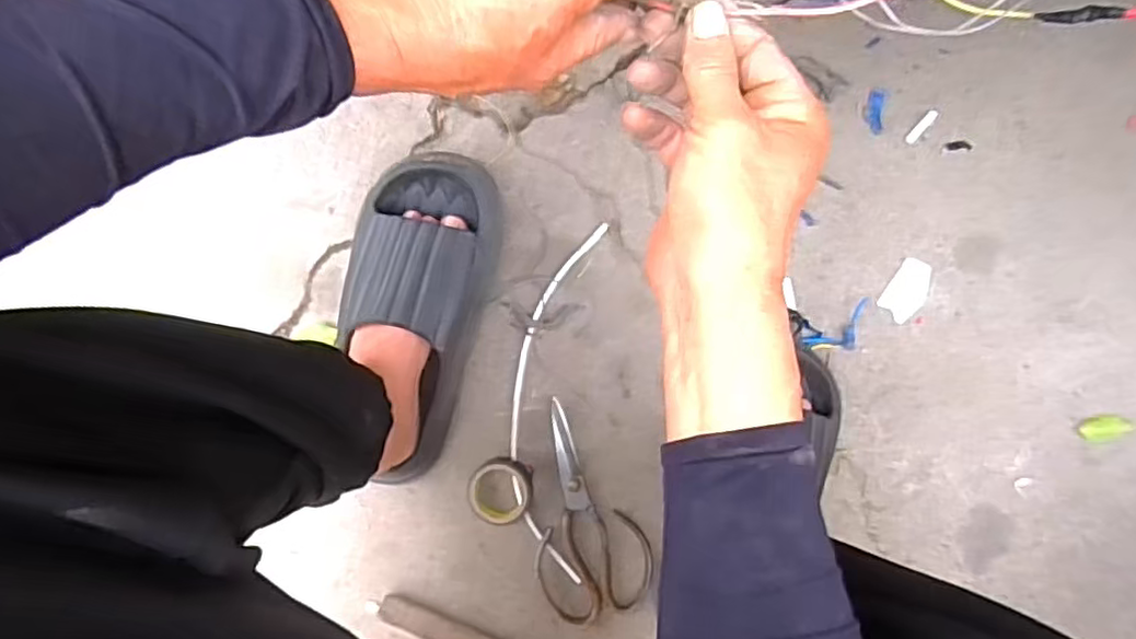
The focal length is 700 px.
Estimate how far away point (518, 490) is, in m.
0.64
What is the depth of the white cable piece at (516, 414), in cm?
65.8
